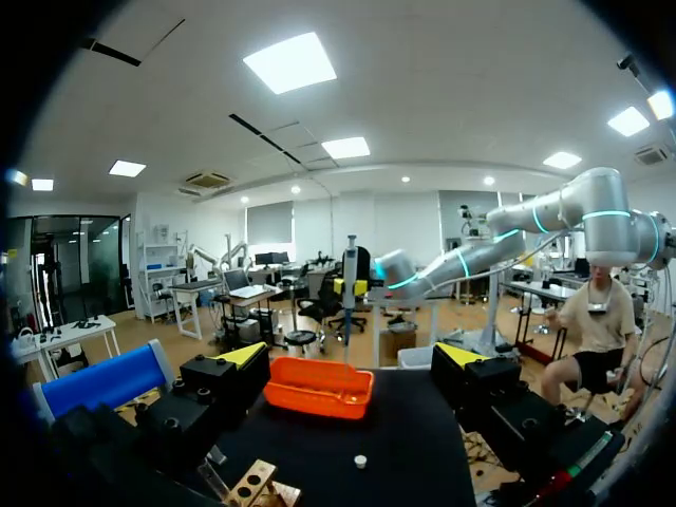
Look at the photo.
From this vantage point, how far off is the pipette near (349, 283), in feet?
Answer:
1.4 feet
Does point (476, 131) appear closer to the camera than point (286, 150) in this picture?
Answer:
yes
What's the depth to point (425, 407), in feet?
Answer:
1.6 feet
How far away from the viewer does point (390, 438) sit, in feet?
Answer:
1.2 feet
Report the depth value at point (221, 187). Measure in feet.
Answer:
13.3 feet
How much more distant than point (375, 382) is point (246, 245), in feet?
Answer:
9.0 feet
